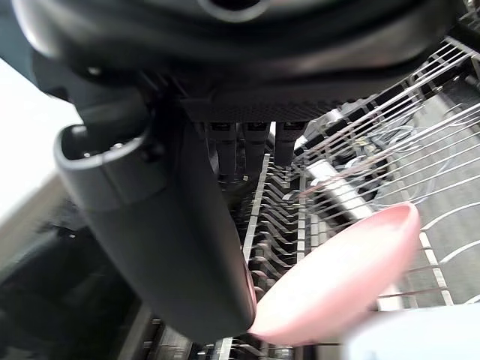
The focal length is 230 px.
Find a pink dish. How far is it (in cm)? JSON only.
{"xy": [325, 294], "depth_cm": 17.4}
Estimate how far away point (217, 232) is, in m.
0.07
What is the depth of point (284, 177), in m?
0.54
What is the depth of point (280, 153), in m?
0.14
